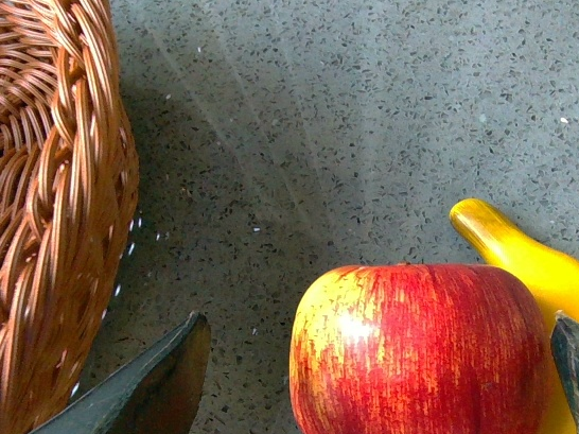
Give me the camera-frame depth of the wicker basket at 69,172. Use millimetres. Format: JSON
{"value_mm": 112}

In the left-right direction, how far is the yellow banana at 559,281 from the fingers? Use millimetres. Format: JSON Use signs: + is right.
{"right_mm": 65}

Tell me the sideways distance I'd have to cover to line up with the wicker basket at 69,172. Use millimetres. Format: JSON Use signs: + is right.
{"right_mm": -81}

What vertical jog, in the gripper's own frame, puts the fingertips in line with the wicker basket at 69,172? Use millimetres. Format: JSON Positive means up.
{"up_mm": 29}

